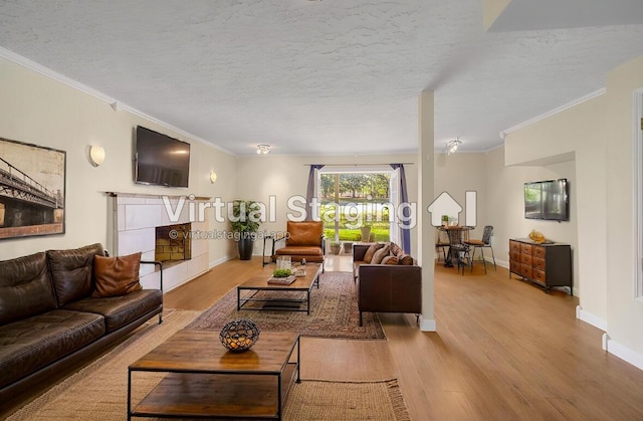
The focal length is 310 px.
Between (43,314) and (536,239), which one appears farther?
(536,239)

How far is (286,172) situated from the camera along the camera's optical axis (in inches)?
299

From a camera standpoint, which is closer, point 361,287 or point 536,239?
point 361,287

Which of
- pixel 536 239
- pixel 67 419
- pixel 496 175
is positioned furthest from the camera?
pixel 496 175

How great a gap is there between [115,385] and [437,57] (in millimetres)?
3566

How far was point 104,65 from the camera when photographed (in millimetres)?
2820

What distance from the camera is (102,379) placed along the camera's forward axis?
2.30 m

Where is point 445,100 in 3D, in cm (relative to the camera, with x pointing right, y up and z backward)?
(149, 132, -375)

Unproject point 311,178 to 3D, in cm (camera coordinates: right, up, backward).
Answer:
(-23, 77, -745)

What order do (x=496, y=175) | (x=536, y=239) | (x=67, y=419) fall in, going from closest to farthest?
(x=67, y=419) < (x=536, y=239) < (x=496, y=175)

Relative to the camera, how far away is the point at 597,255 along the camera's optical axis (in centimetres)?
342

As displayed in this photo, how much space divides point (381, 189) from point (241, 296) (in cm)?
461

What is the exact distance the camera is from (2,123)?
101 inches

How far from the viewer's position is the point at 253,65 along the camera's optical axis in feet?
9.29

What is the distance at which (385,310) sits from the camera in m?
3.38

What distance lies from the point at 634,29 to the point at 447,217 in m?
4.83

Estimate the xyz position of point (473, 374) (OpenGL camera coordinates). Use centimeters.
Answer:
(118, -127, -242)

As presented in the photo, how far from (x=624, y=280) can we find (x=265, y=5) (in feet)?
11.5

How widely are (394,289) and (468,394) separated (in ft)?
4.22

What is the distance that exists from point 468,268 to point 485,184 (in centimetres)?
211

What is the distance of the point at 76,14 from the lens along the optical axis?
2.07 meters

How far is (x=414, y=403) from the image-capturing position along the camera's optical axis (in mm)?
2066

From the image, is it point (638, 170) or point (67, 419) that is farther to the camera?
point (638, 170)
